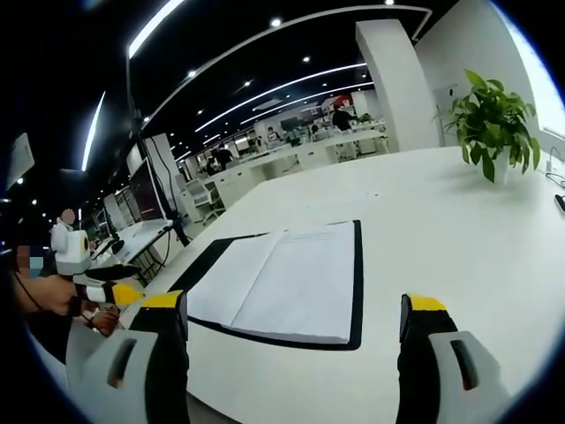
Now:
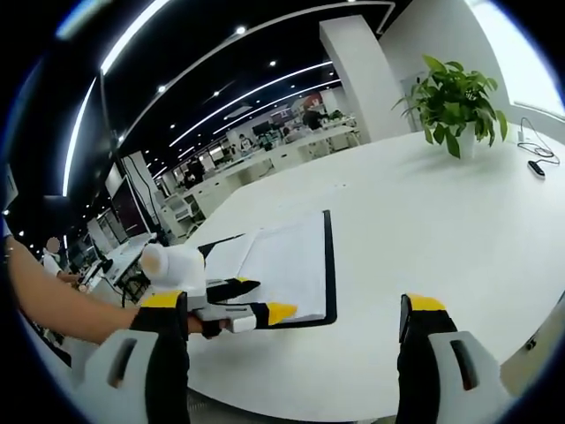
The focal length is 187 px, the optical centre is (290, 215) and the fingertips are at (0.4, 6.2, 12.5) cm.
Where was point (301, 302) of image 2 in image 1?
[324, 321]
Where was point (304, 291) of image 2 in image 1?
[328, 309]
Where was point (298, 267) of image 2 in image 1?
[324, 280]
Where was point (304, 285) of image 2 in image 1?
[329, 302]
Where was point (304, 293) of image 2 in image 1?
[328, 311]
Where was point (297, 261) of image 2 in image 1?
[324, 273]
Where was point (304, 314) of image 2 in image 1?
[326, 334]
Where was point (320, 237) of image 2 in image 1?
[349, 248]
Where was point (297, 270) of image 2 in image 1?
[323, 284]
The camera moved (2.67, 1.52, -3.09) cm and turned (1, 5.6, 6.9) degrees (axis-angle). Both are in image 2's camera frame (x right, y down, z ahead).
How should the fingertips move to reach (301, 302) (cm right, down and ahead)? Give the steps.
In image 1: (324, 321)
Lens distortion: too large to triangulate
Depth by eye ≈ 25.1 cm
Right of the camera ≈ 1.7 cm
Down from the camera ≈ 12.6 cm
Offset = (right, down, depth) − fingertips = (1.7, 12.6, 25.1) − (0.4, 6.2, 12.5) = (1.3, 6.4, 12.6) cm
Between the fingers? no
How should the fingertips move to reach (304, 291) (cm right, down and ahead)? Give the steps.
In image 1: (328, 309)
Lens distortion: too large to triangulate
Depth by eye ≈ 26.9 cm
Right of the camera ≈ 2.1 cm
Down from the camera ≈ 11.7 cm
Offset = (right, down, depth) − fingertips = (2.1, 11.7, 26.9) − (0.4, 6.2, 12.5) = (1.7, 5.5, 14.4) cm
Between the fingers? no
